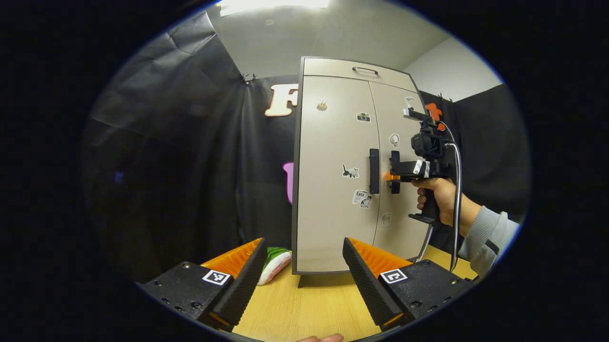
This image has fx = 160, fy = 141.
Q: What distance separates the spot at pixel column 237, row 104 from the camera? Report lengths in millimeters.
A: 843 mm.
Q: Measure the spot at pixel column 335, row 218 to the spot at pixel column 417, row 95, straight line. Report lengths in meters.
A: 0.695 m.
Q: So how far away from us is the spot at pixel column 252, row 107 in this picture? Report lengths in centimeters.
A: 92.8 cm.
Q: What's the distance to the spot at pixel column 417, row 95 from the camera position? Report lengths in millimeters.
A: 452 mm.
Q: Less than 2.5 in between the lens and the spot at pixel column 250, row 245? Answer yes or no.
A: No.
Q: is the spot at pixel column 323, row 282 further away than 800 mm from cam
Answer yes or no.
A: No.
